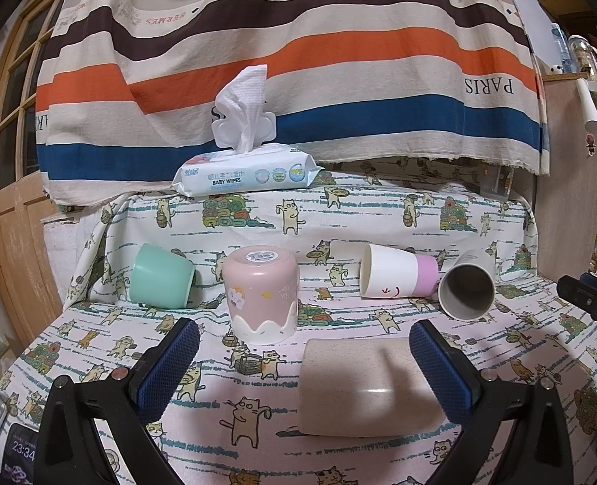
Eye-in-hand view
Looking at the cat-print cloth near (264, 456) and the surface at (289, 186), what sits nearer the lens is the cat-print cloth near (264, 456).
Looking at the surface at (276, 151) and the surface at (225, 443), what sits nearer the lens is the surface at (225, 443).
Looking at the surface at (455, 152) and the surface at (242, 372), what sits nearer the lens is the surface at (242, 372).
